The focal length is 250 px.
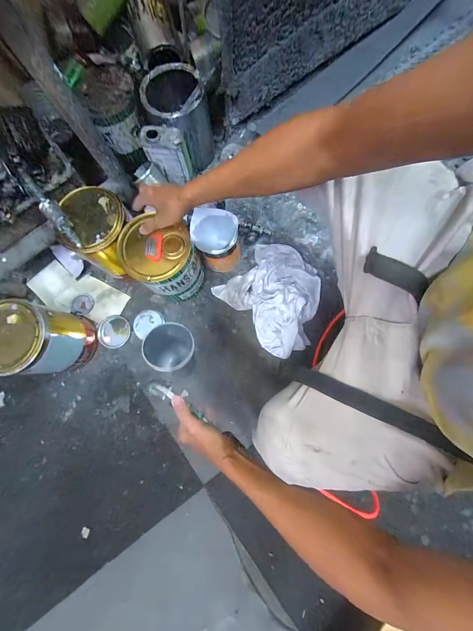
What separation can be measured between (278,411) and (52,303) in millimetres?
744

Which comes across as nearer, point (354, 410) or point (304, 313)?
point (354, 410)

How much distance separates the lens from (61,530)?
62.4 cm

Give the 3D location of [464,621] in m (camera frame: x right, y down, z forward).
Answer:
(0.196, 0.264, 0.218)

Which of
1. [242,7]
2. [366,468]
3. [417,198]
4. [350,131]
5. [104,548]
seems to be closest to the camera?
[350,131]

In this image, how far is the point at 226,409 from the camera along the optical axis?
0.687 meters

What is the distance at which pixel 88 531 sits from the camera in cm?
62.0

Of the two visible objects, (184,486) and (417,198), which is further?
(184,486)

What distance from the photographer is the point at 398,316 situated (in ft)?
1.185

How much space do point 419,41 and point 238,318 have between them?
1037mm

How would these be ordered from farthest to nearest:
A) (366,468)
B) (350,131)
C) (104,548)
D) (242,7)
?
(104,548) > (242,7) > (366,468) > (350,131)

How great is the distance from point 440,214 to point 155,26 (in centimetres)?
73.4

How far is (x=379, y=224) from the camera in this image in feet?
1.246

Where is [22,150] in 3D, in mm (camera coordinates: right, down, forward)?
(-486, -374, 572)

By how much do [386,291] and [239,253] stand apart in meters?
0.468

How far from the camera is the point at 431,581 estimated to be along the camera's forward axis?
246 mm

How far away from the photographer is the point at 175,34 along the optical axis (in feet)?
2.023

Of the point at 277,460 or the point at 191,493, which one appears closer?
the point at 277,460

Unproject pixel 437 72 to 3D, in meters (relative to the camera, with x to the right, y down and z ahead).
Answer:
(0.162, -0.197, 0.205)

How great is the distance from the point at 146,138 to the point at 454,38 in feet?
3.295

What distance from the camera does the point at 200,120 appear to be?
673 mm

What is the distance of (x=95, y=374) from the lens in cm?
71.5

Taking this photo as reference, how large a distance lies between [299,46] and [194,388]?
97.0cm
